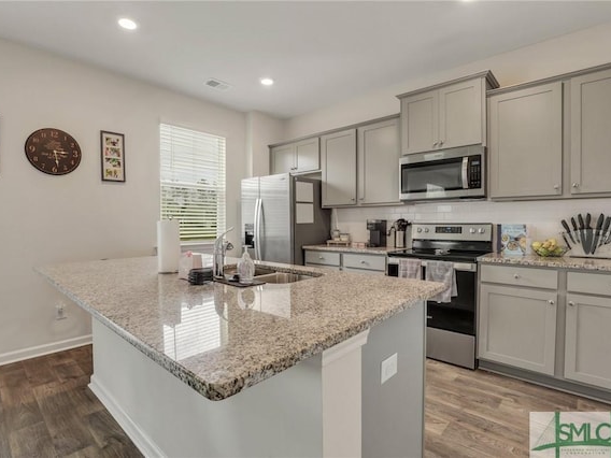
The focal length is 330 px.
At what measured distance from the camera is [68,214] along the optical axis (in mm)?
3067

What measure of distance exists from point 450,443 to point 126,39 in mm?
3669

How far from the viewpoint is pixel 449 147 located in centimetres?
299

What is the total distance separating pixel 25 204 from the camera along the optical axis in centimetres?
284

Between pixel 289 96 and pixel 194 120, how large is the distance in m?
1.20

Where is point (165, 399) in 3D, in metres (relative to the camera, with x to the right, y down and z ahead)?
(-0.67, 0.81, 1.57)

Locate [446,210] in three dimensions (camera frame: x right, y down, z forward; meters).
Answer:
(1.41, -0.19, 3.39)

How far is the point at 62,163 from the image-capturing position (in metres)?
3.02

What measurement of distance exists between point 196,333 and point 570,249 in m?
3.05

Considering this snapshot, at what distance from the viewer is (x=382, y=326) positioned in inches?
50.0

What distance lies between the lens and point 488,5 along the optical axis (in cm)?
242

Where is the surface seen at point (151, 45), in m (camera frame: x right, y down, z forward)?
(-1.33, -1.58, 2.84)

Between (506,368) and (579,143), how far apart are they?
1.76 m

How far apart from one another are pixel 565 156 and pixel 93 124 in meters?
4.12

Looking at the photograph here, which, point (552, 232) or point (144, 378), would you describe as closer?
point (144, 378)

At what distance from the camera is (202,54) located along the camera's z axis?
300cm

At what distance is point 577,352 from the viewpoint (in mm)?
2302

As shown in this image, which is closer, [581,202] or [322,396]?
[322,396]

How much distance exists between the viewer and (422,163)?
10.4ft

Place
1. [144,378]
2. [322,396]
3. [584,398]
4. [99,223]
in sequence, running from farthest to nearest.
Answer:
1. [99,223]
2. [584,398]
3. [144,378]
4. [322,396]

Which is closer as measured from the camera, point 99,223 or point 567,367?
point 567,367

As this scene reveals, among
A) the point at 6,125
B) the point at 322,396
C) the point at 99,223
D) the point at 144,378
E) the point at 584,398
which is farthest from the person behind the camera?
the point at 99,223

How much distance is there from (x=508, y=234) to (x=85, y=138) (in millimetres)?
4019
